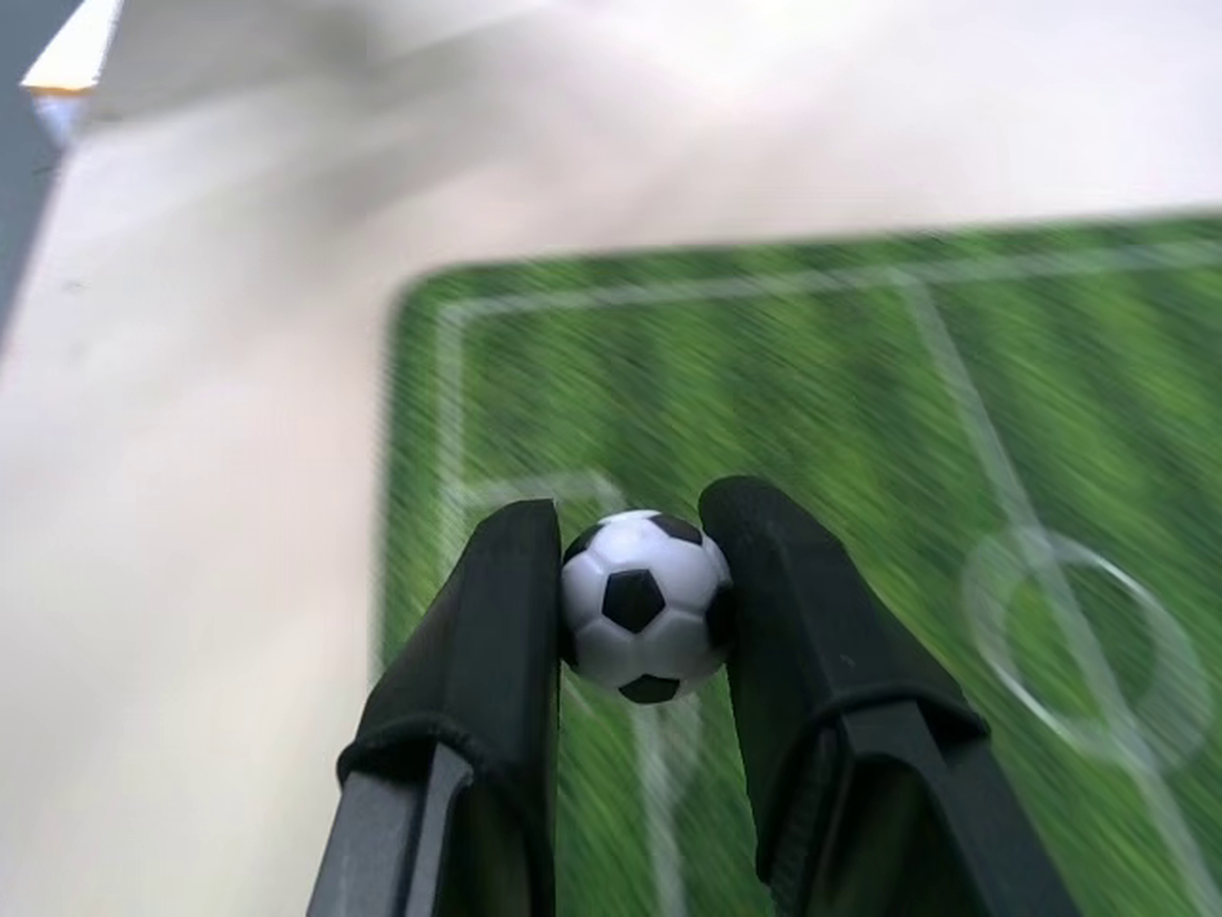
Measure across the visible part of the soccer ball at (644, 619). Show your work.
Physical size ~ 2.2 cm
Opposite edges: (644, 511), (644, 703)
Size in pixels = 703 - 511 = 192 px
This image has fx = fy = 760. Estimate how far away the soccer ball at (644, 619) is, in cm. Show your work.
Distance = focal length * physical size / size in pixels = 760 * 2.2 / 192 = 8.7 cm
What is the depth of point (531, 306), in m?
0.177
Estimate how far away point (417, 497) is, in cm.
14.7
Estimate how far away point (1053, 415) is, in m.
0.158
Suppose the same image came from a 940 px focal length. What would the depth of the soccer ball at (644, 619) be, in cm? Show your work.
Distance = focal length * physical size / size in pixels = 940 * 2.2 / 192 = 10.8 cm
